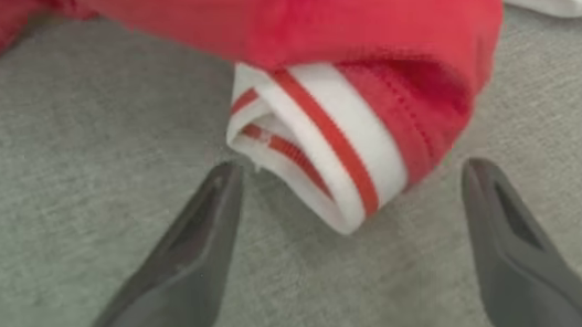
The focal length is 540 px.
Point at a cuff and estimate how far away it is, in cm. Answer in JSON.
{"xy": [308, 132], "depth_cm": 10.2}
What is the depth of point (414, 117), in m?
0.104
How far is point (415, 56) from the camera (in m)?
0.101
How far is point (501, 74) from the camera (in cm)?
17.7
